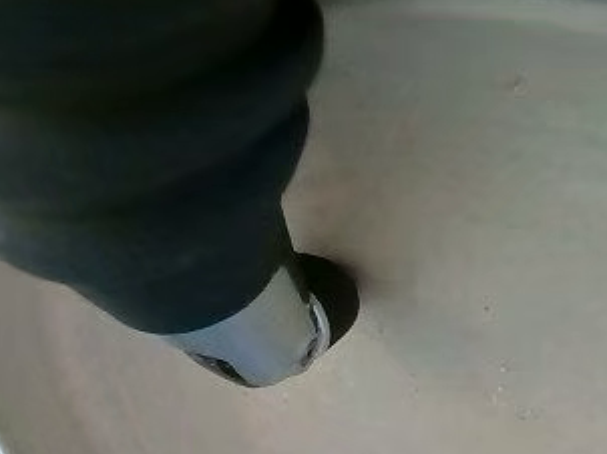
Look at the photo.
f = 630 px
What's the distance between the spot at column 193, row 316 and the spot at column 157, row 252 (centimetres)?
1.4 centimetres
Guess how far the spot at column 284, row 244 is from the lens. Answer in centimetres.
Approximately 8.9 centimetres.
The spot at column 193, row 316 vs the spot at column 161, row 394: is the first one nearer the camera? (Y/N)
Y.
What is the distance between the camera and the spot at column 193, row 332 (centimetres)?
Estimated at 8.8 centimetres.
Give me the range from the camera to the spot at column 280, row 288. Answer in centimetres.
The spot at column 280, row 288 sits about 9.3 centimetres away.
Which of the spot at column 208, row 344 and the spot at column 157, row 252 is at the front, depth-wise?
The closer one is the spot at column 157, row 252.
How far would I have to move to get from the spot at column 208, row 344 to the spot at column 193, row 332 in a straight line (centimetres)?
It comes to 0.6 centimetres.
